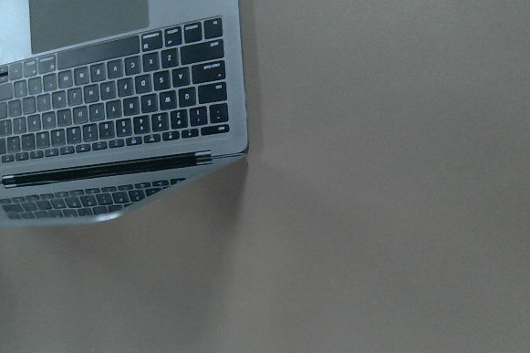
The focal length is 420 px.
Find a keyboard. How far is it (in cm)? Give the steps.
Pixel: (150, 87)
Edge pixels: (96, 44), (114, 148)
Span in pixels = √((114 − 96)² + (148 − 44)²) = 106 px
Actual span ≈ 10.2 cm
Depth = focal length × actual span ÷ span in pixels = 420 × 10.2 ÷ 106 = 40.4 cm
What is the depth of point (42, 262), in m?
0.439
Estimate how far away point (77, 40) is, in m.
0.408
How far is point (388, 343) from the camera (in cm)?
33.3
